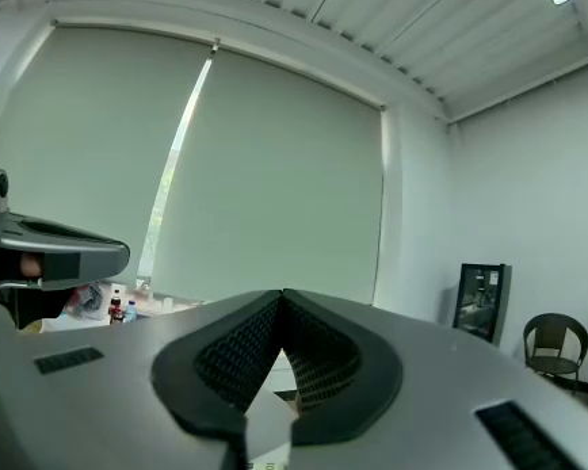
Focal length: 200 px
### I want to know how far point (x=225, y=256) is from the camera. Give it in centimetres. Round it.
129 centimetres.

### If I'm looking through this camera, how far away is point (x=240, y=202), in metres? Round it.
Close to 1.31 metres.

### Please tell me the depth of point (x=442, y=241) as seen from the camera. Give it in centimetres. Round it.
Estimated at 193 centimetres.

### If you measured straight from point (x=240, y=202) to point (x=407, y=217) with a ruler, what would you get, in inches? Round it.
Roughly 55 inches in a straight line.

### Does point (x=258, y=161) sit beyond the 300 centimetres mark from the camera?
no

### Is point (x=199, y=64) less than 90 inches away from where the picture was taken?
yes

